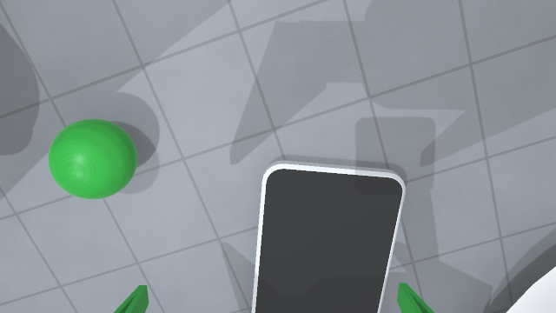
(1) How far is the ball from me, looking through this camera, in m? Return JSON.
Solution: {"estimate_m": 0.151}
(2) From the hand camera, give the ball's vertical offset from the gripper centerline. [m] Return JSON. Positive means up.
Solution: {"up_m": 0.038}
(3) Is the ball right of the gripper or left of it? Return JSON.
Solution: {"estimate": "left"}
